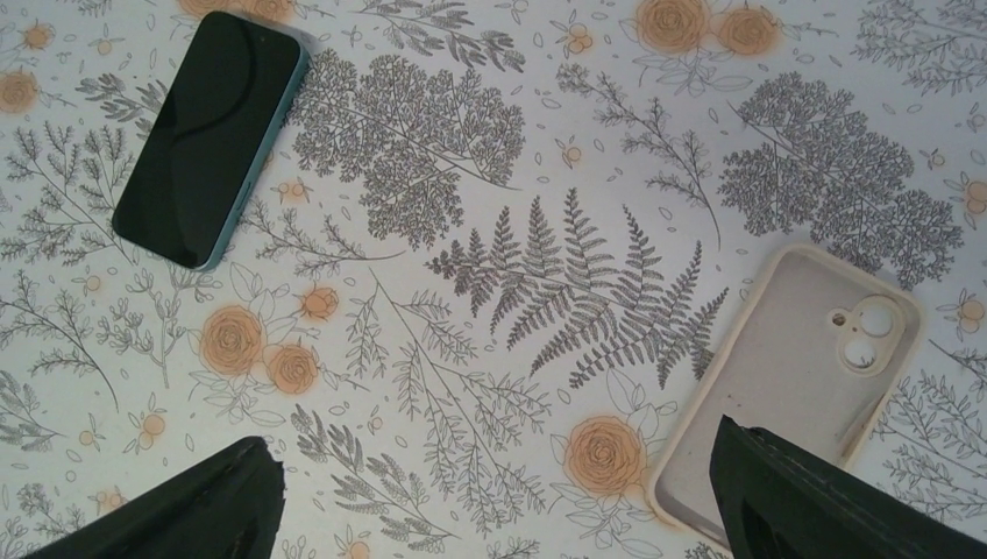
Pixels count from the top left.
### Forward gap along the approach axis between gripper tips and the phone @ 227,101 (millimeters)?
About 230 mm, forward only.

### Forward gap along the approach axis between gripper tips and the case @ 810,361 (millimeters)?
About 141 mm, forward only.

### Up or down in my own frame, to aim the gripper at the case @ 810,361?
Go down.

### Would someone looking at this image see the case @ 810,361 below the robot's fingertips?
No.

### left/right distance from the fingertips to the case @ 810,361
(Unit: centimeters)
15.2 cm to the right, approximately.

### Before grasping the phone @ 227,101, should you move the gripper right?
No.

